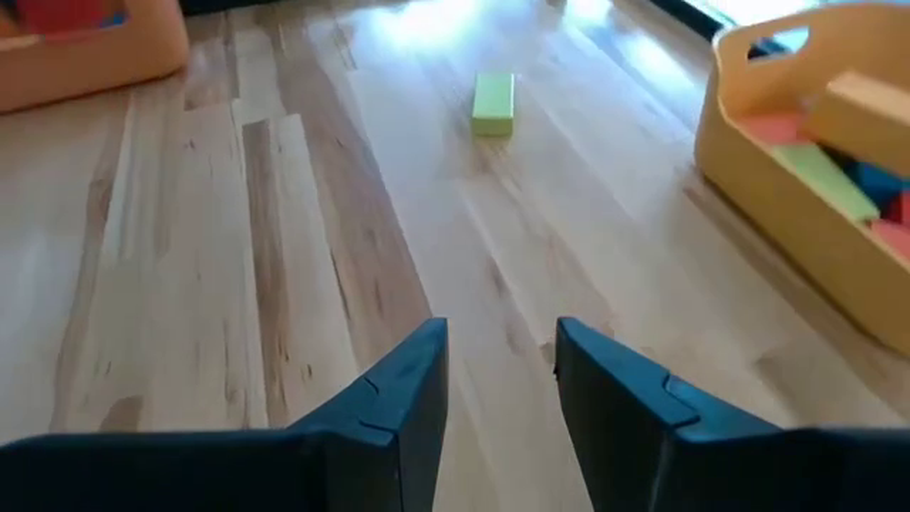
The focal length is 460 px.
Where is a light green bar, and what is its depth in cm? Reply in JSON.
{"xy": [494, 93], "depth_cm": 34.8}
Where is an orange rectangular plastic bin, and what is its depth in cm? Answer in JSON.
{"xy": [858, 41], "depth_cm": 28.9}
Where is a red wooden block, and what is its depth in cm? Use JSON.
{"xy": [775, 128], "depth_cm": 28.2}
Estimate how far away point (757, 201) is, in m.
0.264
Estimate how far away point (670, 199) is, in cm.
29.1
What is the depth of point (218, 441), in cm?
3.5
